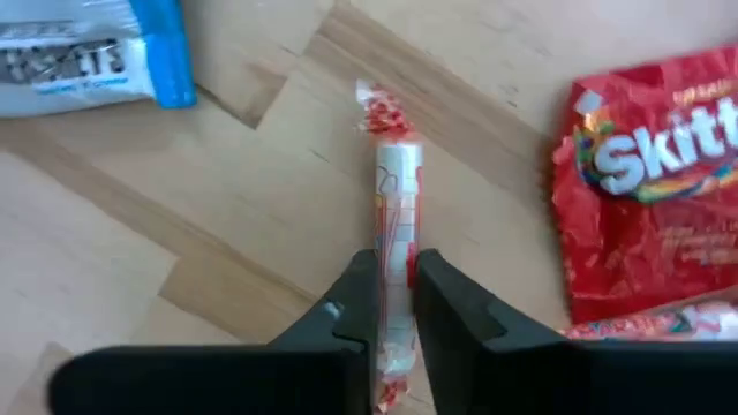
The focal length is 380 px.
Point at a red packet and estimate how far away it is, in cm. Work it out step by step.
Position in the image: (647, 178)
Edges: (645, 65), (645, 308)
Span in the image = 308 - 65 = 243 px
Actual span ≈ 6.6 cm
Distance from the camera = focal length · actual span / span in the image = 380 · 6.6 / 243 = 10.3 cm
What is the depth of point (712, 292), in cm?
10.0
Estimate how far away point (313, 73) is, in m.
0.103
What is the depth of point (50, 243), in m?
0.109
